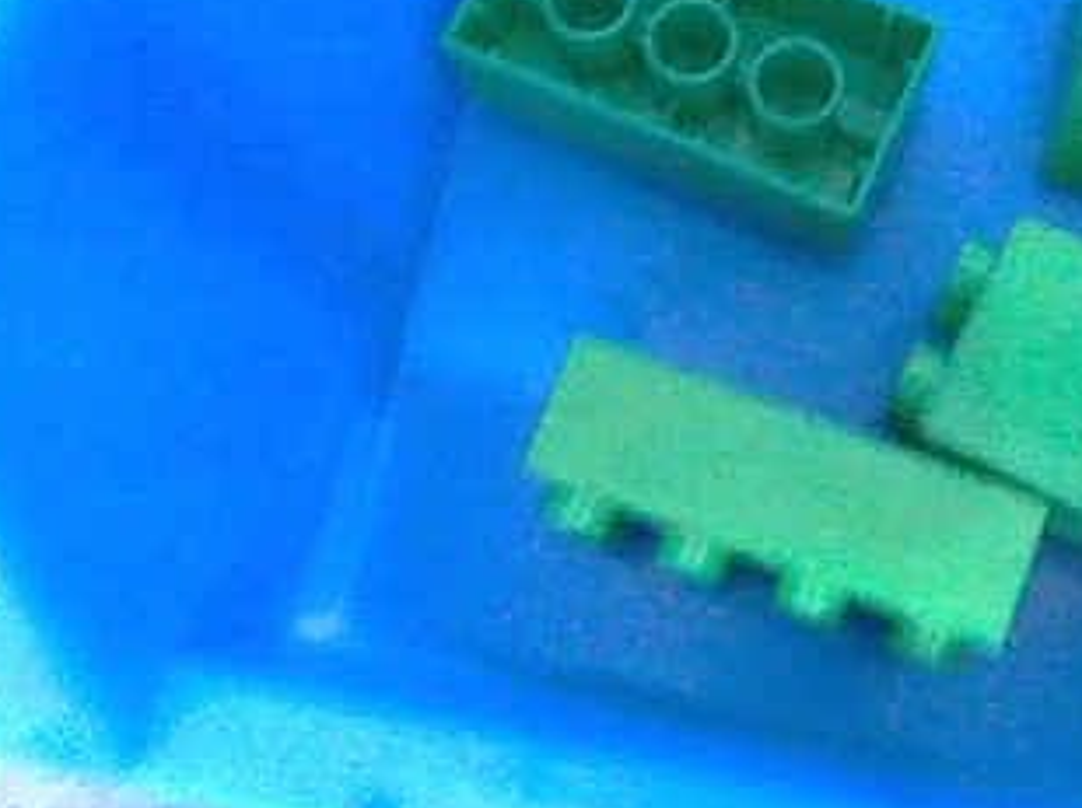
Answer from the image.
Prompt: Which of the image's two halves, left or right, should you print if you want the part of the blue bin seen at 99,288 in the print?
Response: left

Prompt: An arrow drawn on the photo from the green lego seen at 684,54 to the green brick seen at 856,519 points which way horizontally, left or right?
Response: right

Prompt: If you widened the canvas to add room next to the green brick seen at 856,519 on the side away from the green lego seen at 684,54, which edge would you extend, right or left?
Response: right

